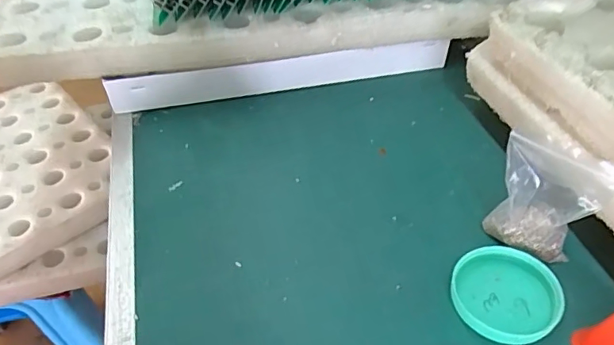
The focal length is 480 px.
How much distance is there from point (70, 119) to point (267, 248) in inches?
21.89

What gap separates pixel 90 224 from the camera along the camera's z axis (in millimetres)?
637

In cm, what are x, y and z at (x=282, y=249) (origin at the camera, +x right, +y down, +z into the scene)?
(-1.9, 5.8, 36.1)

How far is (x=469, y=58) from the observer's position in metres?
0.45

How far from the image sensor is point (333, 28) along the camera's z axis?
46.7 centimetres

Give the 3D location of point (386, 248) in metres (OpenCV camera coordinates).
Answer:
(0.059, 0.057, 0.357)

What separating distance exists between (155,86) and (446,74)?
0.991ft

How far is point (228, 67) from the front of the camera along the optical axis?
0.47 meters

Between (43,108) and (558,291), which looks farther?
(43,108)

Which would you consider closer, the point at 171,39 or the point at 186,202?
the point at 186,202

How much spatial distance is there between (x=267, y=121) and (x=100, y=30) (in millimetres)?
179

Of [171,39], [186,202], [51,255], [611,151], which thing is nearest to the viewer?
[611,151]

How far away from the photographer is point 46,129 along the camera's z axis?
75.0 cm

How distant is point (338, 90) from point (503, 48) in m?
0.17

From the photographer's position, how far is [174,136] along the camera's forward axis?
1.515 ft

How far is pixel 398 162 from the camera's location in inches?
17.07

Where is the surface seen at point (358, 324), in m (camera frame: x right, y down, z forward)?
(0.034, 0.100, 0.312)

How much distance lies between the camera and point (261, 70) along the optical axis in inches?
18.87

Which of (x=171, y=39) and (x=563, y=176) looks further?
(x=171, y=39)

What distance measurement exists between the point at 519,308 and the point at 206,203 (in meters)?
0.25

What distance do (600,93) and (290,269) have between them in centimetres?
23.4

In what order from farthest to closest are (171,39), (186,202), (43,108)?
(43,108) > (171,39) > (186,202)

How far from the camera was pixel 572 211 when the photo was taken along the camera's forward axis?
32.2 cm
